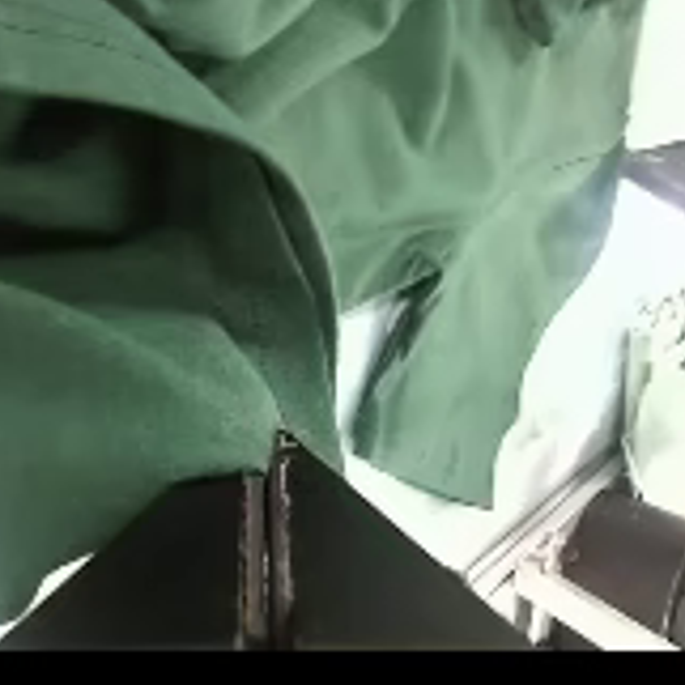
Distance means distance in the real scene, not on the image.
The distance of the spot at pixel column 355, row 244 from the spot at pixel column 389, row 393 is about 8.1 cm.
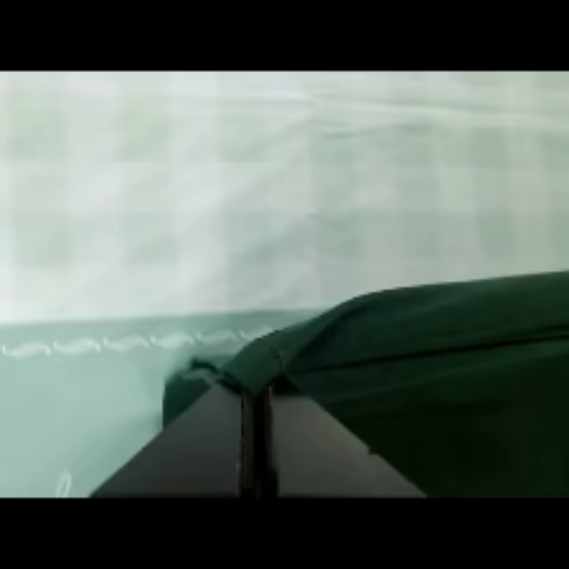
The distance of the spot at pixel column 534, row 153 from the spot at pixel column 549, row 186 is about 3.4 cm.
